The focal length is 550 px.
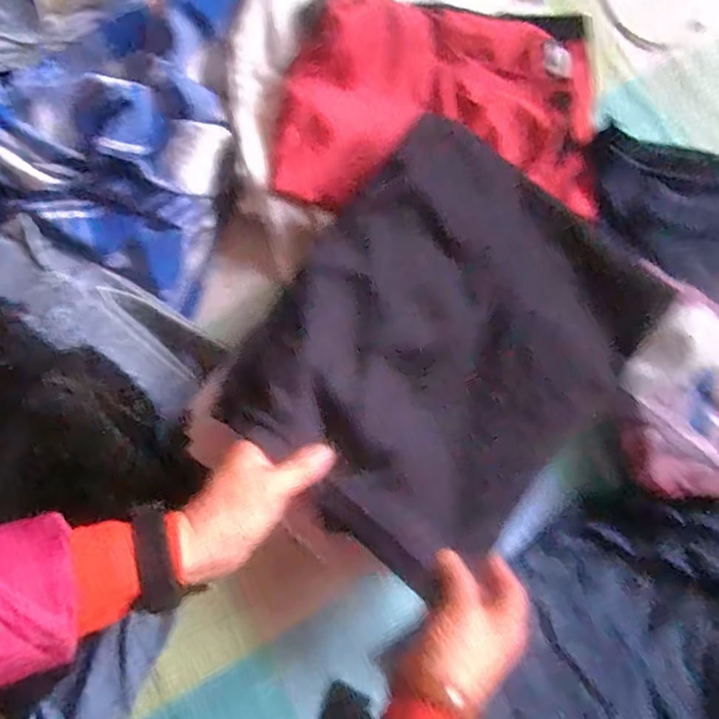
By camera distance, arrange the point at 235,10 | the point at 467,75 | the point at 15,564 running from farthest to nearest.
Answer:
the point at 467,75 > the point at 235,10 > the point at 15,564

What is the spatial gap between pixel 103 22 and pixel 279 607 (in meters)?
0.661

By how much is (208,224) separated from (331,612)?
1.266ft

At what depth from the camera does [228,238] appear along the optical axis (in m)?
0.543

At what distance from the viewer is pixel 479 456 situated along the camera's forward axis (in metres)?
0.460

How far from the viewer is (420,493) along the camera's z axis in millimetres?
443

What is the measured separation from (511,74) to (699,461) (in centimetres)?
42.0

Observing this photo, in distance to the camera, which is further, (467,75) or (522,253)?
(467,75)

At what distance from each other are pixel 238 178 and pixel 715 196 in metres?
0.473

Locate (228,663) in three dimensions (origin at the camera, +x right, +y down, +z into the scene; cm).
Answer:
(-11.7, 27.1, 48.9)

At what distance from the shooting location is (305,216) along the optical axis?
52.6 cm

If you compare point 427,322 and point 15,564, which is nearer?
point 15,564

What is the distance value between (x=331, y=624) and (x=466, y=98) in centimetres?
52.9

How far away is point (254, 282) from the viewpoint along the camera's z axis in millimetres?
551

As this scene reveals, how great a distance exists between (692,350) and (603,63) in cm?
33.7

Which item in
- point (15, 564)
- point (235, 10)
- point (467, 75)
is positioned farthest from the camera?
point (467, 75)

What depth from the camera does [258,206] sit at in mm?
526

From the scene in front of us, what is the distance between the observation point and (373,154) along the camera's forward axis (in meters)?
0.501

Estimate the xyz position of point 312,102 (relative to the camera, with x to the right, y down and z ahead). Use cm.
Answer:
(-4.2, -23.1, 49.4)

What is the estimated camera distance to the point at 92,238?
21.13 inches

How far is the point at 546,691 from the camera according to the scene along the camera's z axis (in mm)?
484

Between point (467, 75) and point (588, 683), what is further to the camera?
point (467, 75)

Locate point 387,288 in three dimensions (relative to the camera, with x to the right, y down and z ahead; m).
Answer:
(0.023, -0.058, 0.448)
